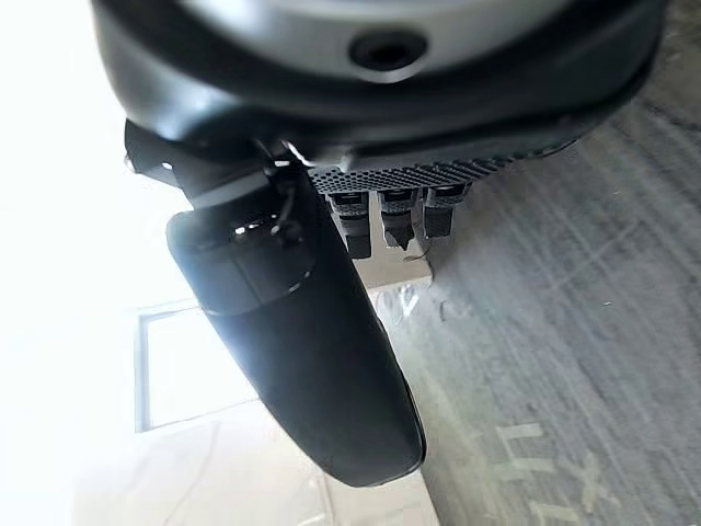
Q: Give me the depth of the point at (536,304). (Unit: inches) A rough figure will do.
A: 40
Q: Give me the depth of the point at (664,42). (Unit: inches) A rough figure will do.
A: 23
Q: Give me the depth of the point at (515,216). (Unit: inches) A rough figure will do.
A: 41
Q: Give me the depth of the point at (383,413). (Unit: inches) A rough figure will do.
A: 3
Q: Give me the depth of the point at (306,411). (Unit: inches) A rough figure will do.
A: 3
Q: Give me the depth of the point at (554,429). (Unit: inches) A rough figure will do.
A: 41
